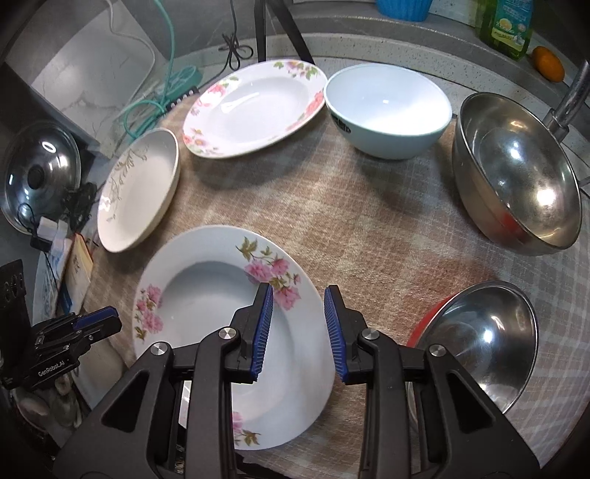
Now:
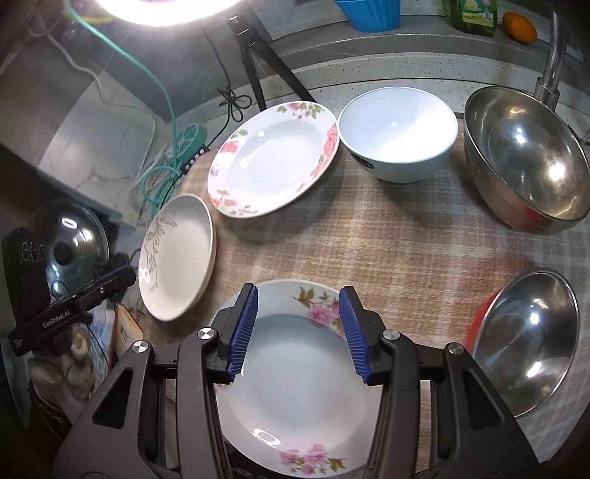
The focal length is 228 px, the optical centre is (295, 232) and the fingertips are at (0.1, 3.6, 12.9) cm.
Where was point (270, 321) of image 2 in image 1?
[208, 267]
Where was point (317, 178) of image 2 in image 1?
[290, 132]
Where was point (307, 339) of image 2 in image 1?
[241, 295]
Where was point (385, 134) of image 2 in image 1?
[374, 109]
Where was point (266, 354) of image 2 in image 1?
[198, 302]
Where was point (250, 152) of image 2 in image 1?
[235, 99]
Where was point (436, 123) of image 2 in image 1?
[430, 109]
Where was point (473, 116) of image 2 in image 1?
[470, 117]
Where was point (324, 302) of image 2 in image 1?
[265, 258]
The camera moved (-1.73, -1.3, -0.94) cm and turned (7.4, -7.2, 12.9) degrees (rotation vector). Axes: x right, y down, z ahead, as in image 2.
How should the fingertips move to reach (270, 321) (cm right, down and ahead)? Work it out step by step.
Match in image 1: (208, 267)
Lens distortion: too large to triangulate
Depth by eye ~ 19.5 cm
Right of the camera ~ -2.3 cm
Down from the camera ~ 8.0 cm
Offset = (right, down, depth) - fingertips = (-2.3, 8.0, 19.5) - (0.1, 3.6, 12.9) = (-2.4, 4.4, 6.6) cm
Between the fingers? no
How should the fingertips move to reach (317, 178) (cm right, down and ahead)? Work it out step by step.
Match in image 1: (290, 132)
Lens distortion: too large to triangulate
Depth by eye ~ 20.6 cm
Right of the camera = (x - centre x) * depth / focal length = (317 - 295) * 20.6 / 228 = 2.0 cm
Down from the camera = (y - centre y) * depth / focal length = (178 - 232) * 20.6 / 228 = -4.9 cm
Offset = (right, down, depth) - fingertips = (2.0, -4.9, 20.6) - (0.1, 3.6, 12.9) = (1.9, -8.5, 7.7) cm
Between the fingers? no
